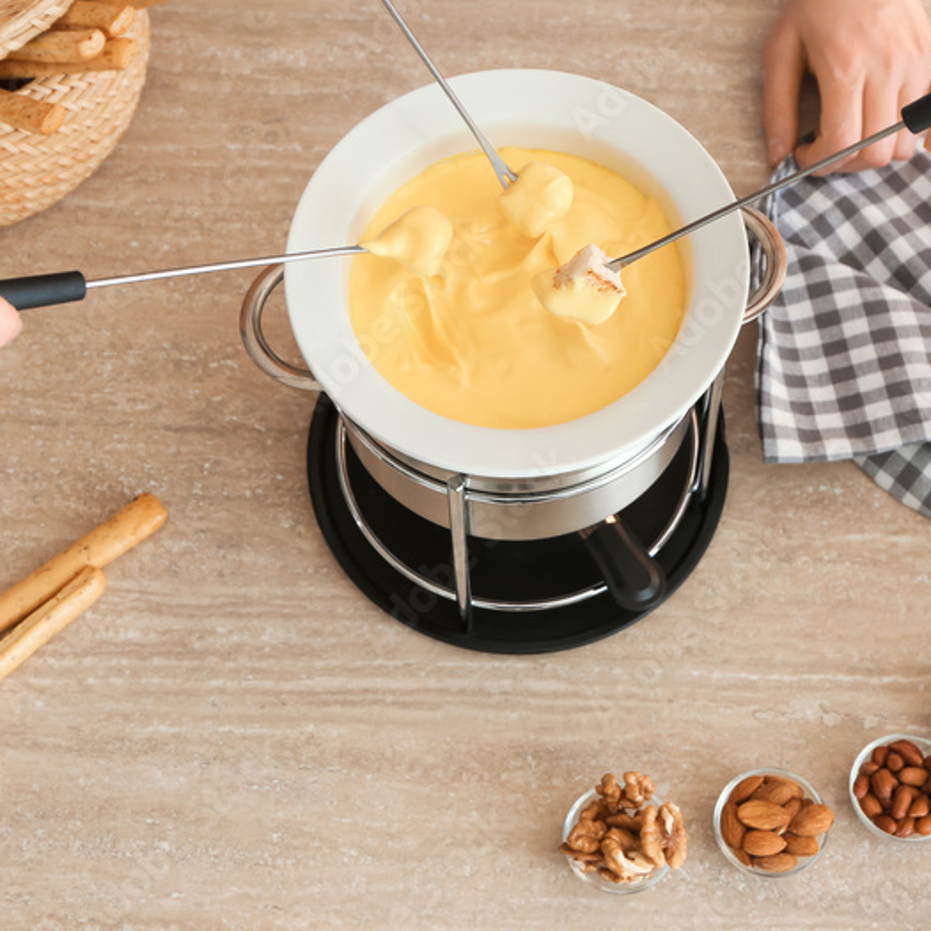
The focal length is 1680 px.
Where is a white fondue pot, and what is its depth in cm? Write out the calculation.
Location: (486, 454)
Opposite edges: (364, 460), (688, 135)
Size in the image = sqrt((688 - 364)^2 + (460 - 135)^2) = 459 px
True size ≈ 19.8 cm
Depth = focal length * true size / size in the image = 1680 * 19.8 / 459 = 72.5 cm
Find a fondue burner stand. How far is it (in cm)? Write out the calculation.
Location: (516, 524)
Opposite edges: (314, 513), (724, 502)
Size in the image = sqrt((724 - 314)^2 + (513 - 502)^2) = 410 px
True size ≈ 19.2 cm
Depth = focal length * true size / size in the image = 1680 * 19.2 / 410 = 78.7 cm
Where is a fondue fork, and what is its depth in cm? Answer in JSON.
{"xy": [930, 109], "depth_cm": 70.1}
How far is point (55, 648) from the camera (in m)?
0.78
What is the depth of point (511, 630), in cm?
77.9
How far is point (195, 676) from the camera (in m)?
0.77
